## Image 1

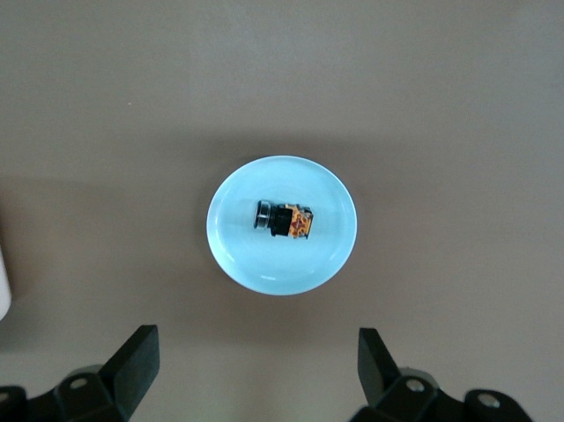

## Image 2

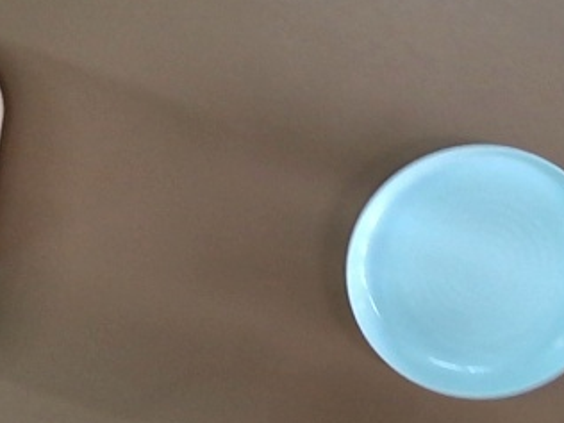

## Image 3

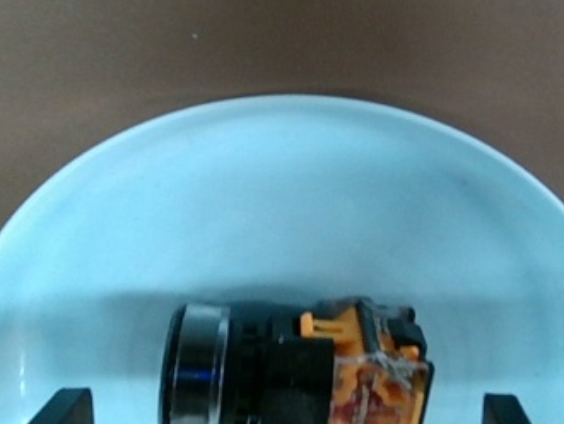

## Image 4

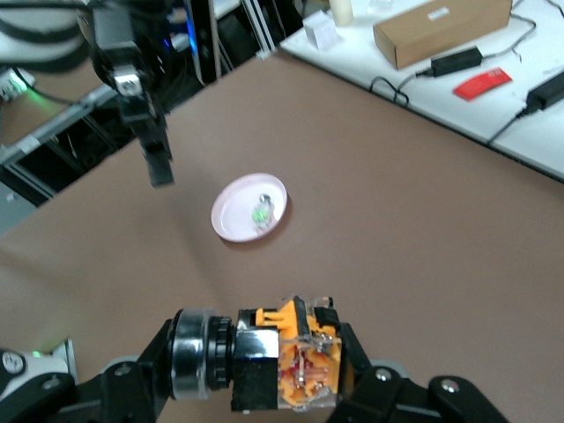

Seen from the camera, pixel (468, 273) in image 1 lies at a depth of 47.0 cm.
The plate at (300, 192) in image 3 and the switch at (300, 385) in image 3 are 4.9 cm apart.
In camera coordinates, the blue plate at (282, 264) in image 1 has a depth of 45.3 cm.
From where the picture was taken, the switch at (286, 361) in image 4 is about 12.9 cm away.
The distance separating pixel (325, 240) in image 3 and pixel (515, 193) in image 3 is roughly 5.2 cm.
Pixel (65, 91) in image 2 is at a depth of 51.2 cm.
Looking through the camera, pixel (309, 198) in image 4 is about 77.0 cm away.
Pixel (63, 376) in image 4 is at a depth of 10.8 cm.
